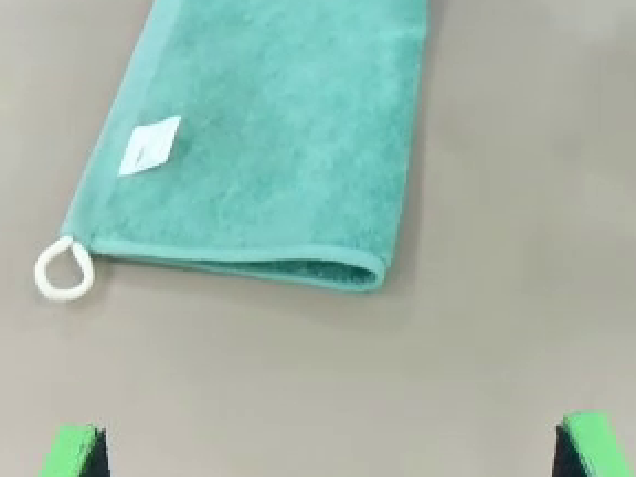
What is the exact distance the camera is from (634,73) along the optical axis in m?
0.47

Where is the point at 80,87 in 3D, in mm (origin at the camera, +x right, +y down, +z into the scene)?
(-139, -88, 449)

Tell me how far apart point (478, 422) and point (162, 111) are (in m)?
0.24

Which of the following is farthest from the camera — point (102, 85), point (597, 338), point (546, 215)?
point (102, 85)

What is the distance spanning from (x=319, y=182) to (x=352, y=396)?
4.45 inches

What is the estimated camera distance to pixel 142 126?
0.43 m

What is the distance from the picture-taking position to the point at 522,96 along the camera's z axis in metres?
0.45

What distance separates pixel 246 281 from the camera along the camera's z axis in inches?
14.98

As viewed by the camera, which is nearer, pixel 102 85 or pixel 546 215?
pixel 546 215

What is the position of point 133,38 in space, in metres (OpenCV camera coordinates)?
(-0.114, -0.122, 0.473)

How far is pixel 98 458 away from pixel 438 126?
0.34m

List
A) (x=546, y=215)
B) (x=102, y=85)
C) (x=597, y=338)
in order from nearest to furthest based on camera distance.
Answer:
(x=597, y=338), (x=546, y=215), (x=102, y=85)

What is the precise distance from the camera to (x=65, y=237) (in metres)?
0.39

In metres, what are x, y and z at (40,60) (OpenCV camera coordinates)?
(-0.170, -0.108, 0.461)

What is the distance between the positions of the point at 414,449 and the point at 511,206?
14.3cm

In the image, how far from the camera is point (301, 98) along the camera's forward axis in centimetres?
43.4

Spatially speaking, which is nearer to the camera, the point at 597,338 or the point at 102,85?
the point at 597,338

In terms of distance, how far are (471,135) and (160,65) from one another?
0.602 ft

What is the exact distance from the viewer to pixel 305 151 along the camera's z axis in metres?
0.42

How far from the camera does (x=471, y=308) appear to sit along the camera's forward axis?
0.38m

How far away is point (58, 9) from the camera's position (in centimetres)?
48.8

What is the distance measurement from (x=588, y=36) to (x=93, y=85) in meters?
0.31
